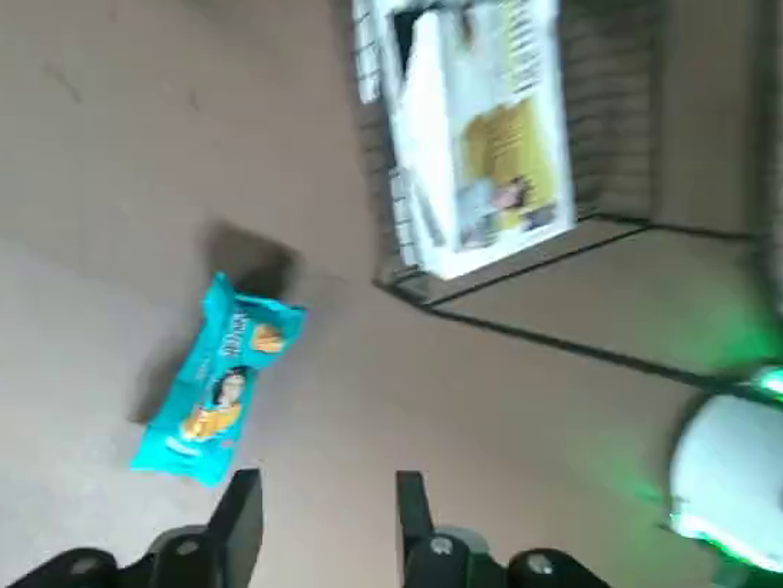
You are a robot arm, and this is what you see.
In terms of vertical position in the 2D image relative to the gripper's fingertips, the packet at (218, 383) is further up.
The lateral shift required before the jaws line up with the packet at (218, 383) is 3 inches to the left.
